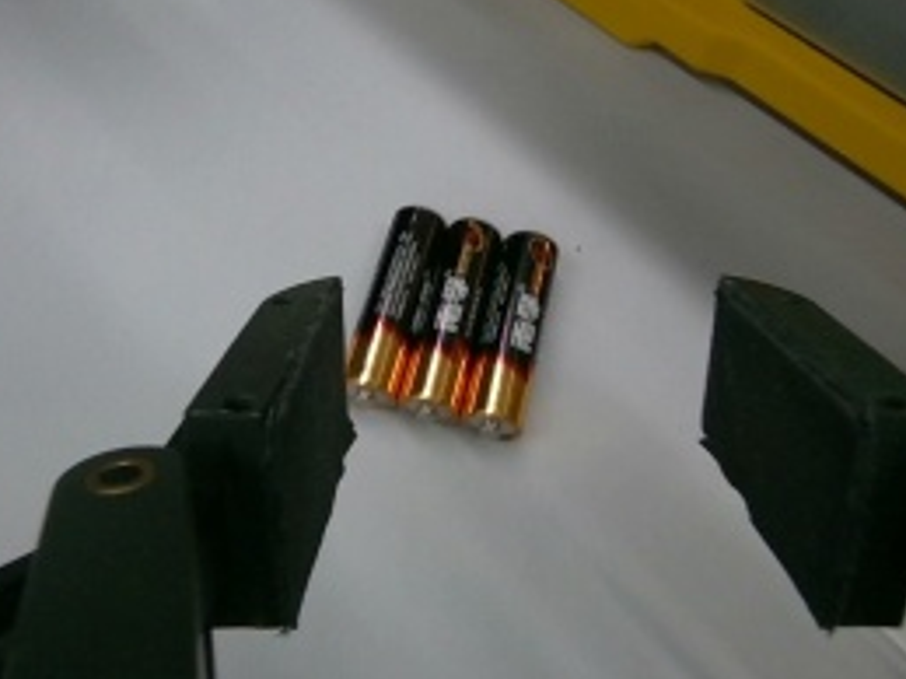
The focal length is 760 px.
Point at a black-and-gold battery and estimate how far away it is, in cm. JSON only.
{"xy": [435, 386], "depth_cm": 16.6}
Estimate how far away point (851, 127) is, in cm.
19.5
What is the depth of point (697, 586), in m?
0.154
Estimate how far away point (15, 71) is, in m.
0.226
